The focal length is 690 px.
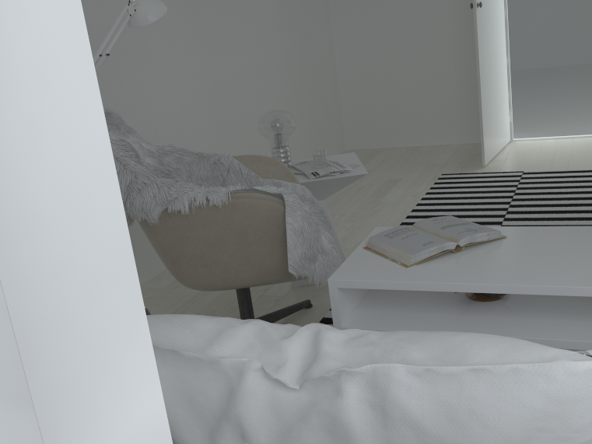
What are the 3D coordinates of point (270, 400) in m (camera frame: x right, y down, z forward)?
(-0.03, 0.18, 0.70)

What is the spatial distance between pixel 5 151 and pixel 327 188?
280 cm

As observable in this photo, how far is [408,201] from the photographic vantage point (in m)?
4.37

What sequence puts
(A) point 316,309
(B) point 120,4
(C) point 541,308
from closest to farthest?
(C) point 541,308
(A) point 316,309
(B) point 120,4

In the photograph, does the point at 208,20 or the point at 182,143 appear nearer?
the point at 182,143

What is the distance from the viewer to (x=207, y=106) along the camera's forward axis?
162 inches

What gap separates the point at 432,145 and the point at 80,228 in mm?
5874

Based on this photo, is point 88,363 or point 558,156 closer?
point 88,363

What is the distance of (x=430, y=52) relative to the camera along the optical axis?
5.77 metres

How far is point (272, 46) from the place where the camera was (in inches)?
195

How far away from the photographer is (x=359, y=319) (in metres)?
1.89

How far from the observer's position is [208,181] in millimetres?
2791

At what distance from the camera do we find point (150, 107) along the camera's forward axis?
3602 millimetres

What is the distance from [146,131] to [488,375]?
319cm

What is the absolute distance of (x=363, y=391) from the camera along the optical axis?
0.65 metres

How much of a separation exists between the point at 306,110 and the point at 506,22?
1.72 meters

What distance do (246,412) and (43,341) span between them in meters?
0.43

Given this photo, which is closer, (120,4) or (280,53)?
(120,4)

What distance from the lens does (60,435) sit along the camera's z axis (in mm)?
299

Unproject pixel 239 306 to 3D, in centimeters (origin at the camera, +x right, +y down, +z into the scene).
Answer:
(-22, 33, 269)

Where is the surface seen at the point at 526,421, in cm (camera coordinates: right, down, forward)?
(19, 16, 56)

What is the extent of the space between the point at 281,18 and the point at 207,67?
1203 millimetres

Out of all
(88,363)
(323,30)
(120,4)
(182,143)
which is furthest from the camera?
(323,30)
